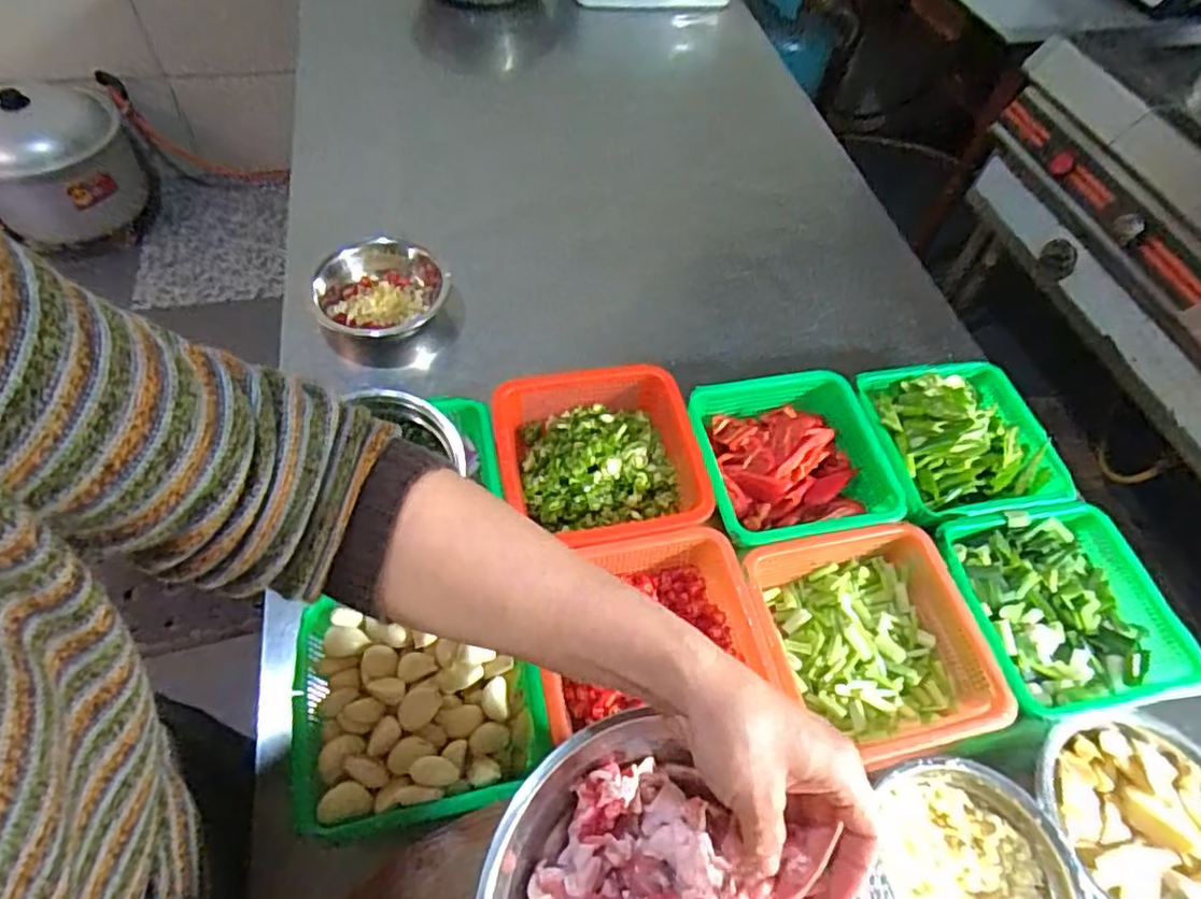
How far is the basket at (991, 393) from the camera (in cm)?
66.2
